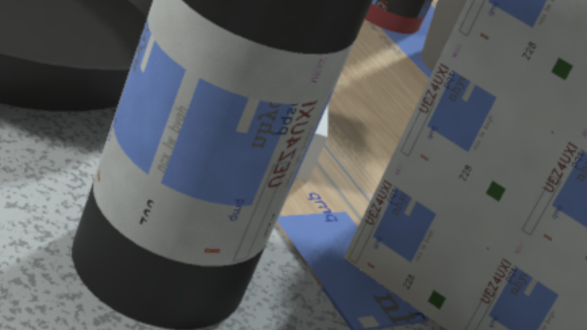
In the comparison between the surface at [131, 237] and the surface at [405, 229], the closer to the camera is the surface at [131, 237].
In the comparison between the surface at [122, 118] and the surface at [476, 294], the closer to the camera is the surface at [122, 118].
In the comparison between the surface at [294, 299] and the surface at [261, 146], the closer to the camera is the surface at [261, 146].
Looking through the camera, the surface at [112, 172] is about 0.52 m away.
